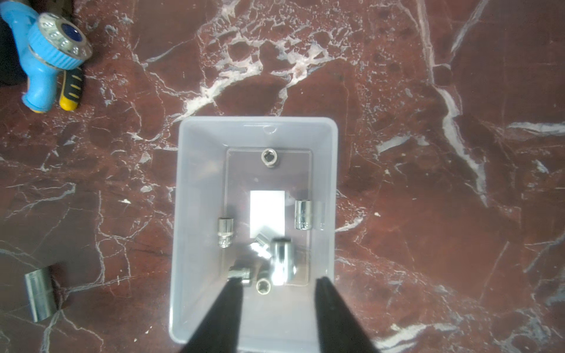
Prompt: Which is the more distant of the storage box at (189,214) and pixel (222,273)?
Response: pixel (222,273)

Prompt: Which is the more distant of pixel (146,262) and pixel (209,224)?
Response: pixel (146,262)

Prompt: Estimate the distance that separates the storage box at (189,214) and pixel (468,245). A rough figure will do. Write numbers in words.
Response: twenty-five centimetres

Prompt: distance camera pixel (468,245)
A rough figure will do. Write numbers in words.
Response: nineteen centimetres

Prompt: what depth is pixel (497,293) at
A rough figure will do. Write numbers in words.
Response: eighteen centimetres

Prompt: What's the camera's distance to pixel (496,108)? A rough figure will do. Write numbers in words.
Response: nineteen centimetres

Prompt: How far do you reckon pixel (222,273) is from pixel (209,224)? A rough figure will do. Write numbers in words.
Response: six centimetres

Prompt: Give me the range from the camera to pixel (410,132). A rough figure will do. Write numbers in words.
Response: twenty centimetres

